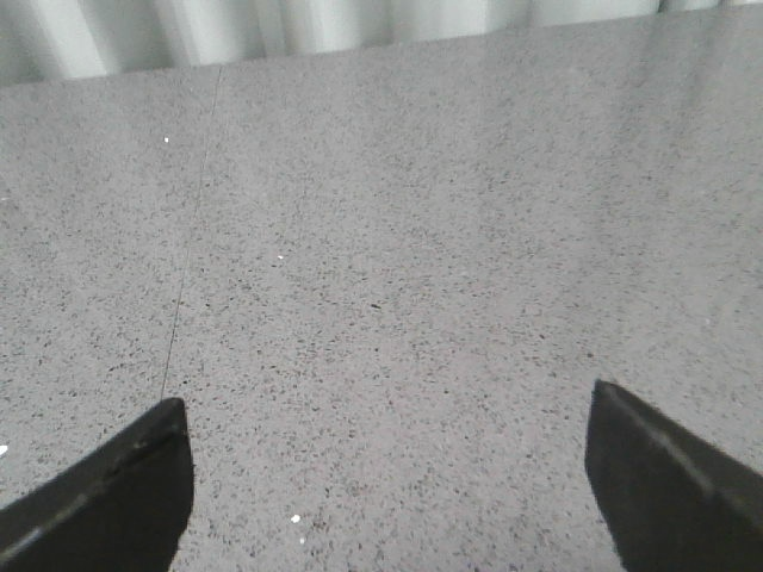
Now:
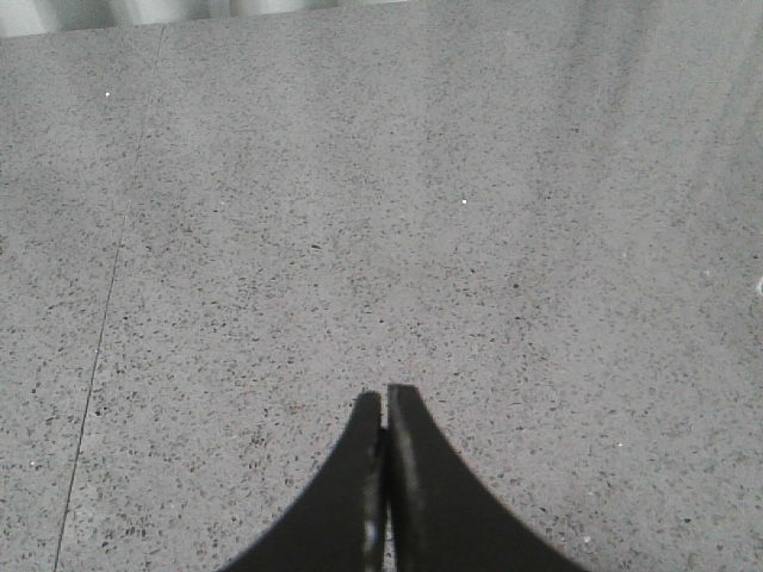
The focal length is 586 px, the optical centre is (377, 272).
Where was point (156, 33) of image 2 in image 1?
[214, 76]
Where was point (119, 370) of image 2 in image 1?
hidden
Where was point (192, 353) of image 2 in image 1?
[251, 423]
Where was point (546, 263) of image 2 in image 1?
[622, 330]
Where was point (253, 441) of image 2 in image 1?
[314, 525]
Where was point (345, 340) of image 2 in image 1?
[408, 412]
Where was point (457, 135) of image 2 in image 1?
[520, 183]
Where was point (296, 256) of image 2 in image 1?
[355, 317]
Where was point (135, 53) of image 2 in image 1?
[194, 96]
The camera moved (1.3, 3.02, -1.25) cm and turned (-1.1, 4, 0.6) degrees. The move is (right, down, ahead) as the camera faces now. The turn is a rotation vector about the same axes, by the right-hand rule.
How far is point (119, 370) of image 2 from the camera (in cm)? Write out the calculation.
In image 1: hidden, so can't triangulate
Depth ≈ 31.3 cm
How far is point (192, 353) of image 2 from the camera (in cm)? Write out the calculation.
In image 1: (251, 423)
Lens distortion: small
With the camera's turn undone = (251, 423) rotated by (1.1, -4, -0.6) degrees = (210, 415)
Parallax in y = 415 - 353 = 62 px
Pixels from centre = 415 - 272 = 143 px
Depth = (focal length · move down - pixels from centre · move ahead) / parallax = (586 · 3.02 - 143 · (-1.25)) / 62 = (1769.72 - (-178.75)) / 62 = 1948.47 / 62 = 31.4 cm
